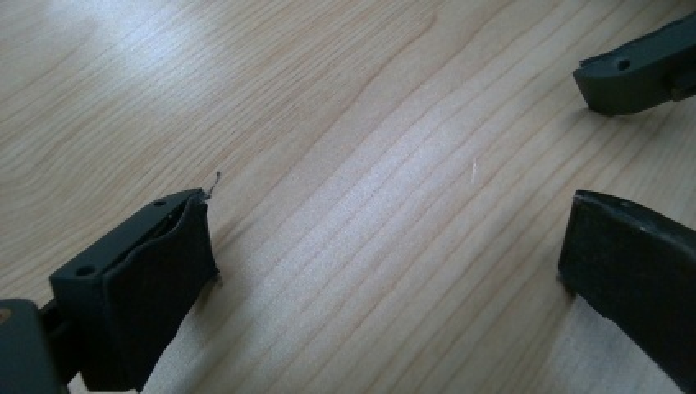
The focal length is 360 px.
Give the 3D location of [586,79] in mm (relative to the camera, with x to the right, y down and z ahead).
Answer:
(70, -35, 104)

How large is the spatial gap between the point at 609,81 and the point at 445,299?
0.08 metres

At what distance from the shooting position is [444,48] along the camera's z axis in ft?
0.42

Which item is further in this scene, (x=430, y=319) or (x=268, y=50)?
(x=268, y=50)

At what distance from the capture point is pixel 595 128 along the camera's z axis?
0.369 feet

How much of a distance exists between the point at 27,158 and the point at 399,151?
11.7 cm

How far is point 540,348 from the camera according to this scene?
0.284 feet

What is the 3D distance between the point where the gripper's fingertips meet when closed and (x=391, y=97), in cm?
3.6

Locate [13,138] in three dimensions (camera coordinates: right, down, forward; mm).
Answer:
(-108, -19, 115)

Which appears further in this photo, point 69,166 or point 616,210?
point 69,166

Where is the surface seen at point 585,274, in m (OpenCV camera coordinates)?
(0.052, 0.017, 0.077)

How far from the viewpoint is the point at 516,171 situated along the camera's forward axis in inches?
4.20

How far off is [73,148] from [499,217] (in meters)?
0.13

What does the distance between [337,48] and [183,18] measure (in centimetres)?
6.2

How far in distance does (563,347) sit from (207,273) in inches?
3.56

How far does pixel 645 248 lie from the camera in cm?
6.4

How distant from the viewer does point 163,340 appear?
0.223ft

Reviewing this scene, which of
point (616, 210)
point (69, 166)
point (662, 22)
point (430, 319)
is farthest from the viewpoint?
point (662, 22)

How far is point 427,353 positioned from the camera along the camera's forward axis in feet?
0.28

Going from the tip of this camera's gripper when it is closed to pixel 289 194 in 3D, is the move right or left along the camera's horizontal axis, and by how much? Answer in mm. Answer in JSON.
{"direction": "left", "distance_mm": 27}

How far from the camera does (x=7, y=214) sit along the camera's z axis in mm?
104

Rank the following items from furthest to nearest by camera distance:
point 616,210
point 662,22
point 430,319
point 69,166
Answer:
1. point 662,22
2. point 69,166
3. point 430,319
4. point 616,210

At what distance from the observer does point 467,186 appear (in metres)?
0.10

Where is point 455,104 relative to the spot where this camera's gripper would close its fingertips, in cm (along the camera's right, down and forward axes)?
(2.6, -3.3, 0.6)

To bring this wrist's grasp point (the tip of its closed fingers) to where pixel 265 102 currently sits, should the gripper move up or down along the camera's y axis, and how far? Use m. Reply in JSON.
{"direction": "up", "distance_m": 0.034}

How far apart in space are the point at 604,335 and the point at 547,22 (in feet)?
0.36

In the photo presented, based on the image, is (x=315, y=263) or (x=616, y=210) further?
(x=315, y=263)
